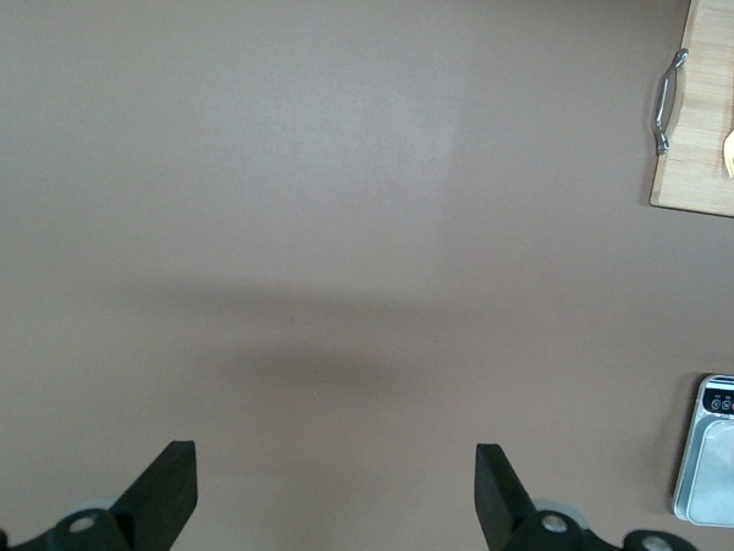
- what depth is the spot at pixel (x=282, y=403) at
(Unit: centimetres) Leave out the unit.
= 57
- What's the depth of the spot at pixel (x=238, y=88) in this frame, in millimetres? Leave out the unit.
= 510
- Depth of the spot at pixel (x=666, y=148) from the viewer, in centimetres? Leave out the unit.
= 55
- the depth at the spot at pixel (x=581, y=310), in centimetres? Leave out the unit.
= 58
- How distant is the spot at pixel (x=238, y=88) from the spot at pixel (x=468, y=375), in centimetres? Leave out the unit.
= 43
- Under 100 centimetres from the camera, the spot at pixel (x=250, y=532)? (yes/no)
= Yes
